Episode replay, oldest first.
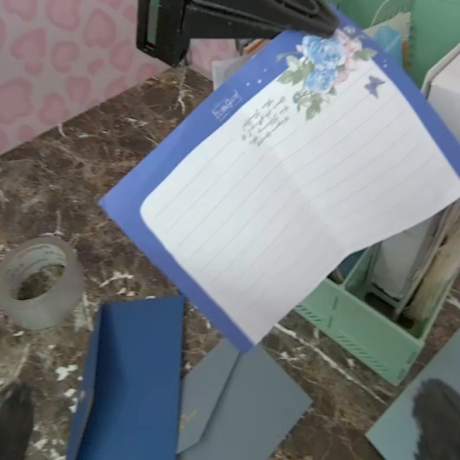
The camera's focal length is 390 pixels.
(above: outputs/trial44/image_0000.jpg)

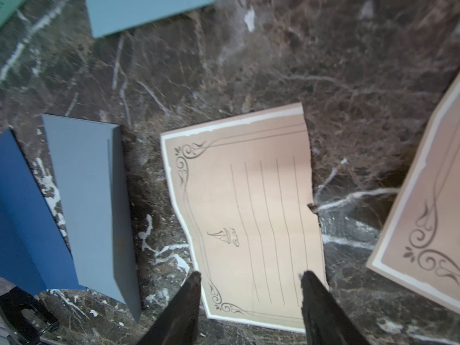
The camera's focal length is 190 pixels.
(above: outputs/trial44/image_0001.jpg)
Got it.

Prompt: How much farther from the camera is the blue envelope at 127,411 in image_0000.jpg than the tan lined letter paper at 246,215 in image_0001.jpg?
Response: 0.244 meters.

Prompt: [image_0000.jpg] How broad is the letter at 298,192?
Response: 0.166 meters.

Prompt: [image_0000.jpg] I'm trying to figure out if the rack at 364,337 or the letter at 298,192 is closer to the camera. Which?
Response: The letter.

